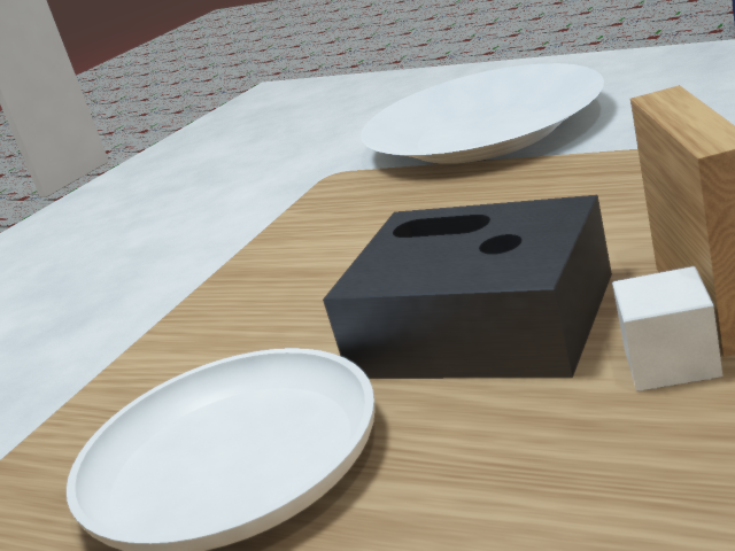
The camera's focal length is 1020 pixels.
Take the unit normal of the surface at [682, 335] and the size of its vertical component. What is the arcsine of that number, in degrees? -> 0
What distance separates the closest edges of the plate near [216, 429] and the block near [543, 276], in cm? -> 0.5
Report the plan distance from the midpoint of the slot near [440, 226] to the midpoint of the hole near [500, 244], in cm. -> 4.6
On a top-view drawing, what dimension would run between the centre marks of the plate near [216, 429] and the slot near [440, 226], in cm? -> 15.2
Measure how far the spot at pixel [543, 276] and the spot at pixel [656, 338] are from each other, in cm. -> 5.5
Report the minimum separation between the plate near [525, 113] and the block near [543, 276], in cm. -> 14.2
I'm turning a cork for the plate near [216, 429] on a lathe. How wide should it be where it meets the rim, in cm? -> 13.0
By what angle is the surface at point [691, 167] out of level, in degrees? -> 90
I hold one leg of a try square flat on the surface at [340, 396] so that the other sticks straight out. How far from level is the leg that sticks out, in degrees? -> 57
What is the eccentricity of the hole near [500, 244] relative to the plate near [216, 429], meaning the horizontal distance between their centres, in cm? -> 15.2
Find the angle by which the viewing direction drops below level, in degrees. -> 24
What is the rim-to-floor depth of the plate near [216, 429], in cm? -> 1.4
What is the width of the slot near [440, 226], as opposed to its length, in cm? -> 2.2
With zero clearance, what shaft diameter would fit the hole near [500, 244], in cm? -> 2.0
